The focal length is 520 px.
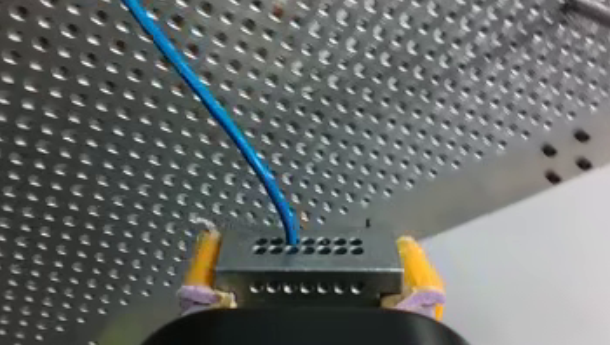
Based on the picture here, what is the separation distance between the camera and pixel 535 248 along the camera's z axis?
0.506 m

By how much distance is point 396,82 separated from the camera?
0.388 metres

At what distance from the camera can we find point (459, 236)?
47.8 centimetres

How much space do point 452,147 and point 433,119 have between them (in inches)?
1.26

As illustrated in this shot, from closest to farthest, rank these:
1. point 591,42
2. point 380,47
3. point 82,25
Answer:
point 82,25
point 380,47
point 591,42

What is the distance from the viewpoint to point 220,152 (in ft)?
1.261

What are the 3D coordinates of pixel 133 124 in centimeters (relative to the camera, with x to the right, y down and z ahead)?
(-11.8, -3.3, 35.9)

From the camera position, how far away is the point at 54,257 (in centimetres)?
40.5

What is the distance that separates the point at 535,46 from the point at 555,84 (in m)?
0.041

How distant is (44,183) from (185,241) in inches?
4.47

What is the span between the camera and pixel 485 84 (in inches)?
15.66

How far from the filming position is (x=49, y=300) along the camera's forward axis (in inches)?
17.05

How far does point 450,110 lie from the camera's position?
15.96 inches

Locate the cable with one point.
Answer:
(211,103)

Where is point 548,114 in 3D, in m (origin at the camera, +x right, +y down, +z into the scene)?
(0.195, -0.047, 0.424)

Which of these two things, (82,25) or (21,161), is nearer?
(82,25)

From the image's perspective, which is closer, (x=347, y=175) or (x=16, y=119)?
(x=16, y=119)

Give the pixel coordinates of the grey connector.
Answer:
(305, 276)

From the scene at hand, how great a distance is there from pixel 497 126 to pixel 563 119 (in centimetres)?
5.8
